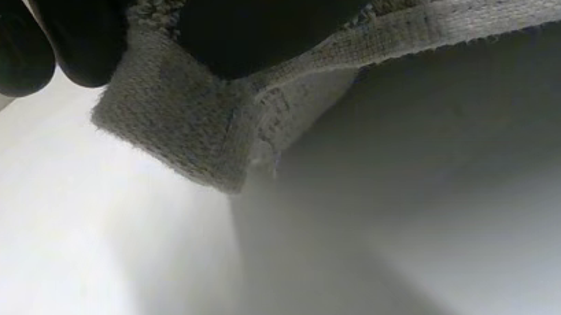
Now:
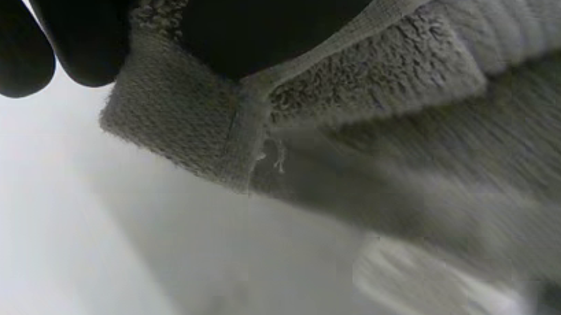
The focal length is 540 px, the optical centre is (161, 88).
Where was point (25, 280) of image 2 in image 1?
out of view
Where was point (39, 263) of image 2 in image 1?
out of view
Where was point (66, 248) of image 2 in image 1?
out of view
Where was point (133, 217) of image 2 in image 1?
out of view
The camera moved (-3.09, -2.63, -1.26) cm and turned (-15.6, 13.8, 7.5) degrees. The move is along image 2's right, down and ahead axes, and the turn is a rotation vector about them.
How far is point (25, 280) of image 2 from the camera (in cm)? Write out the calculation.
Same point in image 1: out of view, so can't triangulate
Depth ~ 27.9 cm
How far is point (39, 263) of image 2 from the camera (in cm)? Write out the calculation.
Same point in image 1: out of view, so can't triangulate
Depth ~ 27.9 cm
